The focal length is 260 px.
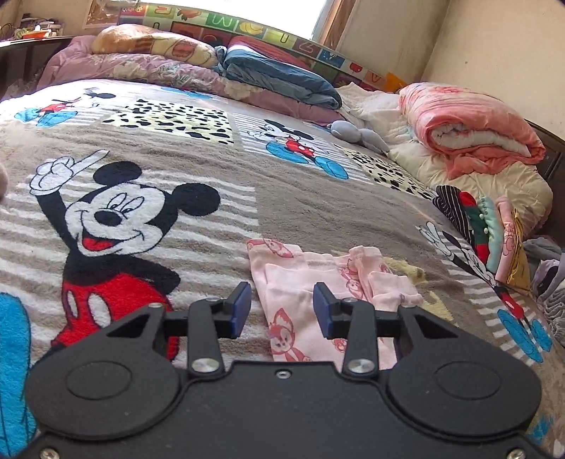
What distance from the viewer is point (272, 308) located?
0.18 meters

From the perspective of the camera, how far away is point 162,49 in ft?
2.70

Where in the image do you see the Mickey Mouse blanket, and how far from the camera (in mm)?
(148, 218), 219 mm

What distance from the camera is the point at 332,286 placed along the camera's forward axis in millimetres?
229

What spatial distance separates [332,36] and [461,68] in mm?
890

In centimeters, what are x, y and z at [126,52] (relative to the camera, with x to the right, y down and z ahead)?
(-65.2, -72.7, 76.2)

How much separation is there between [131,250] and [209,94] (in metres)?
0.86

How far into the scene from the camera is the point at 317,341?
172 mm

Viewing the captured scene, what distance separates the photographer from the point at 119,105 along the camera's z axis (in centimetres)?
49.5

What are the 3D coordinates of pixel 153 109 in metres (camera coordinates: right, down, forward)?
(-0.320, -0.290, 0.541)

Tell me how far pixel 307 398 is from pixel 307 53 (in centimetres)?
163.1

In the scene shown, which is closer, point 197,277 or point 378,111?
point 197,277

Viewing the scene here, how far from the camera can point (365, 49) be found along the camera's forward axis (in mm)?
1361

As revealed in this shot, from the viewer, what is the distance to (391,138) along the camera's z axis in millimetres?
1093

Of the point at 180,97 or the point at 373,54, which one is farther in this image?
the point at 373,54

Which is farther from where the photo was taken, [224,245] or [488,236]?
[488,236]

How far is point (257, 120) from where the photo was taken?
2.351 feet

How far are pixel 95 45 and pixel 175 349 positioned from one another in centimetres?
128.8
